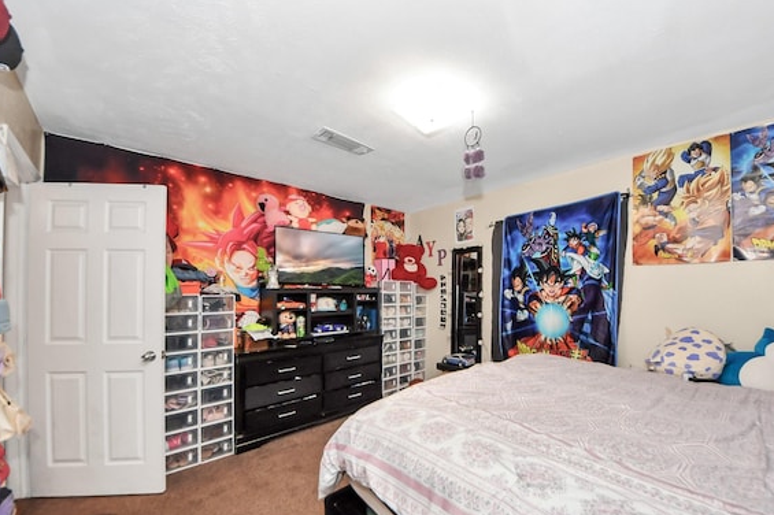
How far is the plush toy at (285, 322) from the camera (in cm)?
318.9
